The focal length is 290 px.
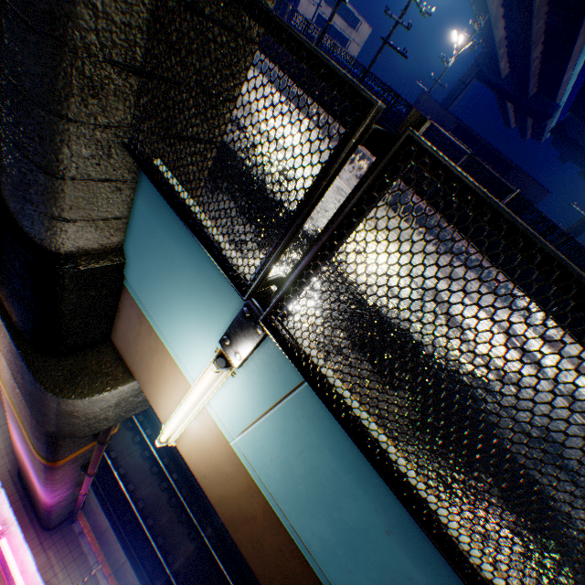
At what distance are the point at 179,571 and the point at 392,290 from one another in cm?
1825

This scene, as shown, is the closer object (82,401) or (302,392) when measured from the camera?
(302,392)

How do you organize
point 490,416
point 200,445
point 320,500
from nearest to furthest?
point 320,500 < point 200,445 < point 490,416

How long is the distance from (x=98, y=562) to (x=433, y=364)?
16.9 metres

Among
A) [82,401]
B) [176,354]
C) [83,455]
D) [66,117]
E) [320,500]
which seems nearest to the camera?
[66,117]

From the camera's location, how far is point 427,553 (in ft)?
5.29

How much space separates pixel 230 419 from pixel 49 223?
211 cm

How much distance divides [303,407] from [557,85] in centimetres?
5914

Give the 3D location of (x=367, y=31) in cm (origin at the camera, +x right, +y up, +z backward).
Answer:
(1374, 4754, -5328)

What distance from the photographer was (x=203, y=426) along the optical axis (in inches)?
114

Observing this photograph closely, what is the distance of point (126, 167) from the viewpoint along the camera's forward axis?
2.23 meters

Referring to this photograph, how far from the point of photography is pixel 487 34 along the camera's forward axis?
35750mm

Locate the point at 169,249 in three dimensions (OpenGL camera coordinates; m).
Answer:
(-1.00, 0.34, -2.37)

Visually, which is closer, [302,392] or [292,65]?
[302,392]

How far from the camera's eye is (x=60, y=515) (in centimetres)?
1172

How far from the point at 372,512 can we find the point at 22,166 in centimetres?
326

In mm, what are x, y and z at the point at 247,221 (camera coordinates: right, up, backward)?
(-773, 1210, -4996)

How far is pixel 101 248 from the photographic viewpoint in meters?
2.68

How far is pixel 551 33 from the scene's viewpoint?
96.9ft

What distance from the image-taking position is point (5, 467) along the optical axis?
43.0 feet

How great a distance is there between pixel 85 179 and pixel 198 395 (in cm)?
187

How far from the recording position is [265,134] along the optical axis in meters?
8.36
